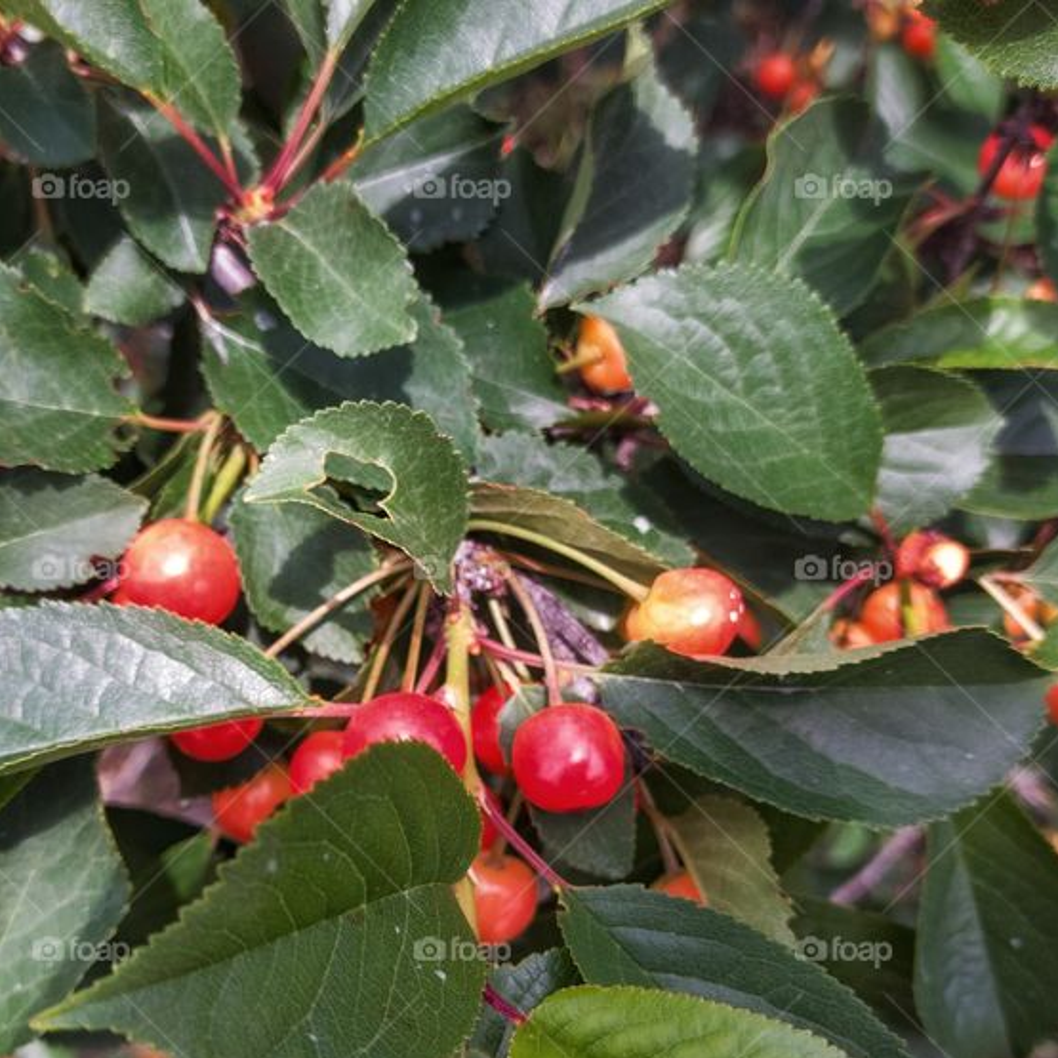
<question>Estimate how far from the lens the red cherry at pixel (182, 570) is. Measure in cm. Digits only.</question>
<answer>23.2</answer>
<question>checking depth order, the surface at (100, 523) or the surface at (975, 849) nearer the camera?</question>
<answer>surface at (100, 523)</answer>
<question>Compute the depth of the surface at (8, 641) in camera coordinates. Measure in cm. Digits only.</question>
<answer>21.7</answer>
<question>What's the z-distance of the surface at (959, 658) from the camera, in cm? Digits only.</question>
<answer>21.6</answer>
<question>Can you measure the red cherry at pixel (182, 570) to the surface at (100, 523), in cm? Digits only.</question>
<answer>2.2</answer>
